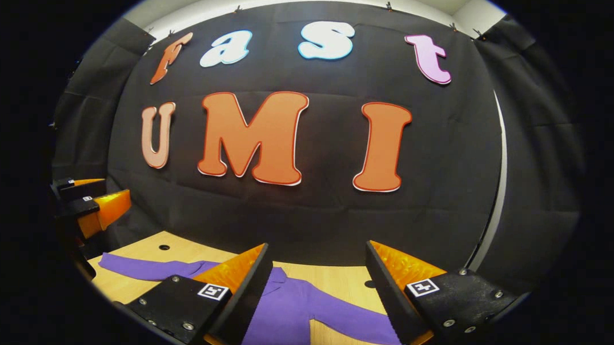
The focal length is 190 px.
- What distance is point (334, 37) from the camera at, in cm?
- 46 centimetres
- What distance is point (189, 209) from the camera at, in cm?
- 63 centimetres
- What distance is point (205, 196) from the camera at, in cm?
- 60 centimetres
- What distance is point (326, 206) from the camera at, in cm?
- 58 centimetres
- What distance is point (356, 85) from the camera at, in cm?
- 49 centimetres
